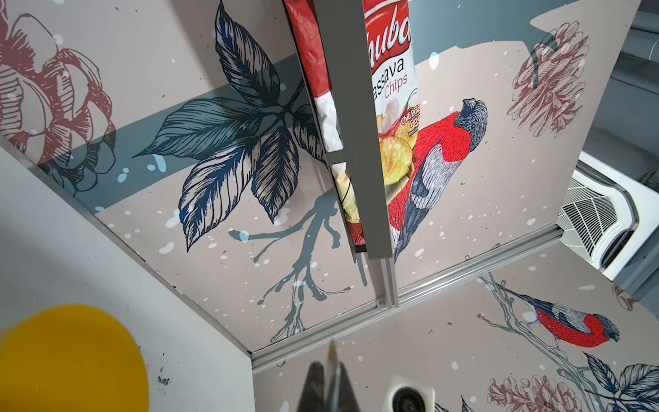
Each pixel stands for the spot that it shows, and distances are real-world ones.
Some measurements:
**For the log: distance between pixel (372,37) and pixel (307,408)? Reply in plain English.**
Around 10.9 inches.

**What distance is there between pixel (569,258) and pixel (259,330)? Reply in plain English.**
My estimate is 34.2 inches.

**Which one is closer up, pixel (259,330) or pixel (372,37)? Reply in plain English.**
Pixel (372,37) sits closer.

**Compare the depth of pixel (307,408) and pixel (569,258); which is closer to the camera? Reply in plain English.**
Pixel (307,408) is closest.

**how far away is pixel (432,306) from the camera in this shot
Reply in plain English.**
Estimated at 31.2 inches.

